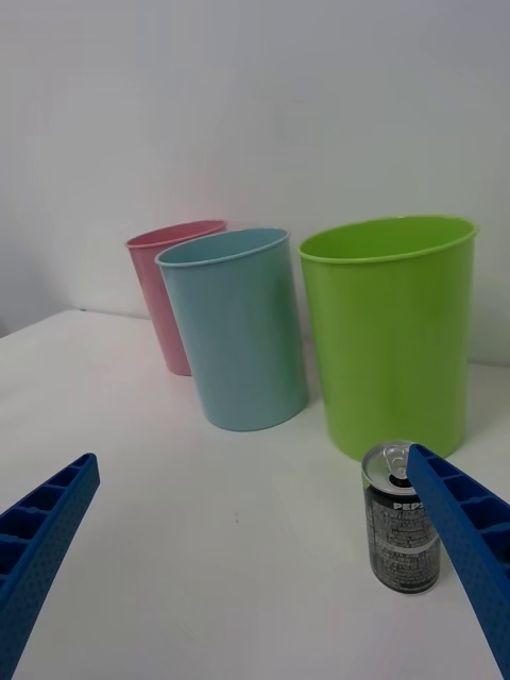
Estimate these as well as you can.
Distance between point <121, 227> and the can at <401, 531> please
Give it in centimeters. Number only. 81.8
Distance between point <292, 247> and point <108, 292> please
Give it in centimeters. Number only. 56.8
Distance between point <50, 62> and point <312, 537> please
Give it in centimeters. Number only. 94.4
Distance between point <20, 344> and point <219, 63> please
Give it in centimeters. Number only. 76.3
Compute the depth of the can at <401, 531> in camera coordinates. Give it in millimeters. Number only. 277
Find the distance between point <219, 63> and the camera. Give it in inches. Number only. 23.4
